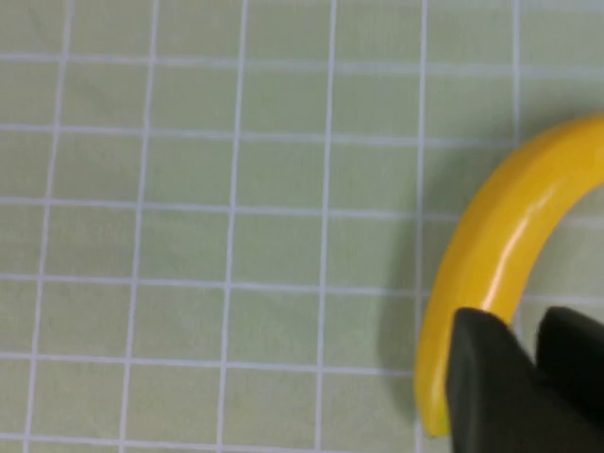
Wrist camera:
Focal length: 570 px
### At what distance from the camera does pixel (518, 219) appear? [centimeters] A rough figure will do.
approximately 25 cm

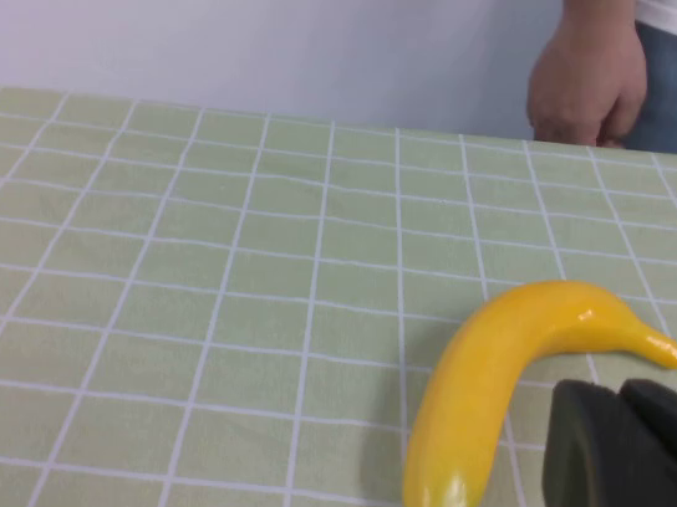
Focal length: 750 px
### At what distance from the camera does pixel (631, 83) appear? [centimeters] A rough figure will do.
approximately 62 cm

